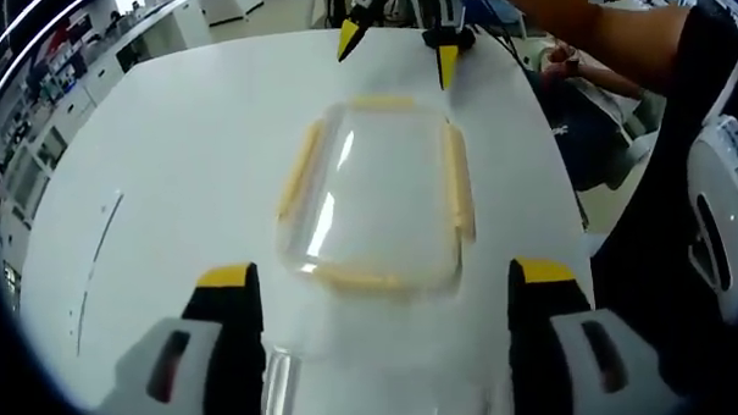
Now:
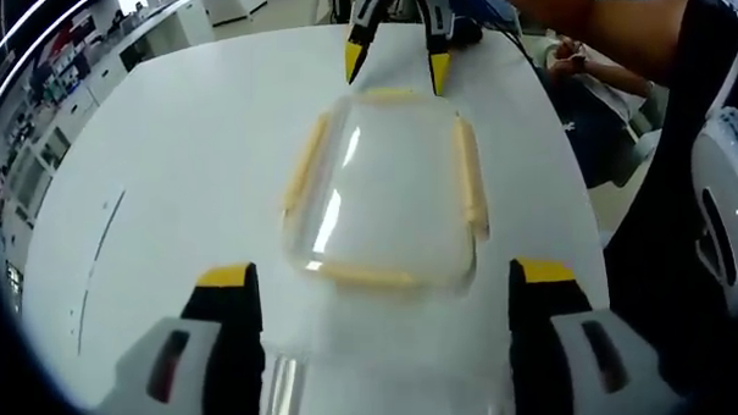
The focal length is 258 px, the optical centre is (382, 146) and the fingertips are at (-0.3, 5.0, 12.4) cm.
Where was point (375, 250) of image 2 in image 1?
[367, 253]
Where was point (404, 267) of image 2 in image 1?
[395, 270]
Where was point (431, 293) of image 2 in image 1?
[422, 295]
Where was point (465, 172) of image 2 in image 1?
[453, 178]
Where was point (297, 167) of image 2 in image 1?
[291, 173]
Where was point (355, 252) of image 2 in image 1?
[349, 254]
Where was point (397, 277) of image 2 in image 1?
[383, 279]
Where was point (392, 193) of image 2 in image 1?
[383, 198]
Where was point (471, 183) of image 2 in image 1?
[459, 189]
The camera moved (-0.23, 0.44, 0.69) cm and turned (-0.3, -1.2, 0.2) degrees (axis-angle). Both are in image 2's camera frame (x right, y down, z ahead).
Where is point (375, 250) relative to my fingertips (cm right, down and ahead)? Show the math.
In image 1: (367, 253)
Lens distortion: small
With the camera's turn undone = (367, 253) rotated by (0.3, 1.2, -0.2) degrees = (373, 251)
Shift in x = 373 - 375 = -2 px, too small to triangulate
Estimated depth ≈ 17.9 cm
Right of the camera ≈ -0.5 cm
Down from the camera ≈ 7.7 cm
From the fingertips = (right, down, depth) - fingertips = (-0.5, 7.7, 17.9) - (-0.3, 5.0, 12.4) = (-0.2, 2.7, 5.5) cm
Between the fingers? no
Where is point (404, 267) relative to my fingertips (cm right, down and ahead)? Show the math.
In image 1: (395, 270)
Lens distortion: small
With the camera's turn undone = (395, 270) rotated by (0.3, 1.2, -0.2) degrees = (401, 268)
Shift in x = 401 - 404 = -3 px, too small to triangulate
Estimated depth ≈ 16.9 cm
Right of the camera ≈ 1.6 cm
Down from the camera ≈ 8.7 cm
From the fingertips = (right, down, depth) - fingertips = (1.6, 8.7, 16.9) - (-0.3, 5.0, 12.4) = (1.9, 3.7, 4.5) cm
Between the fingers? no
